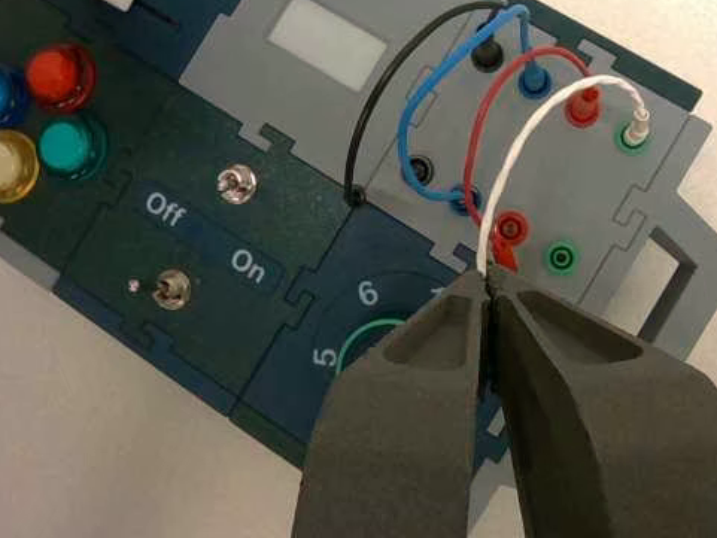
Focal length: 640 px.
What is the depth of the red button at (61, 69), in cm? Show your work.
True span ≈ 3.0 cm
Endpoints: (61, 45), (61, 112)
Span in the image = 112 − 45 = 67 px
Distance = focal length × true span ÷ span in the image = 640 × 3.0 ÷ 67 = 28.7 cm
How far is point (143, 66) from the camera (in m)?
0.284
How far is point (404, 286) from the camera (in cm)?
26.2
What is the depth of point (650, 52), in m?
0.345
